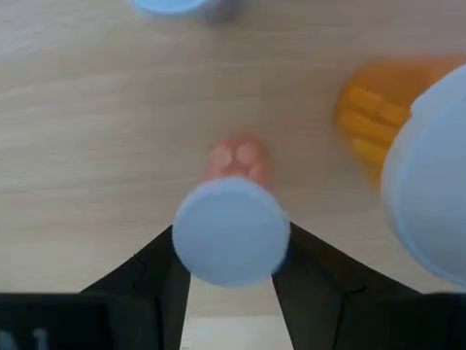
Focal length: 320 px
Q: would the white cap at (230, 223) be more than 1cm across
True or false?
A: True.
Q: Which is nearest the camera out of the white cap at (230, 223) and the orange bottle at (382, 91)?
A: white cap
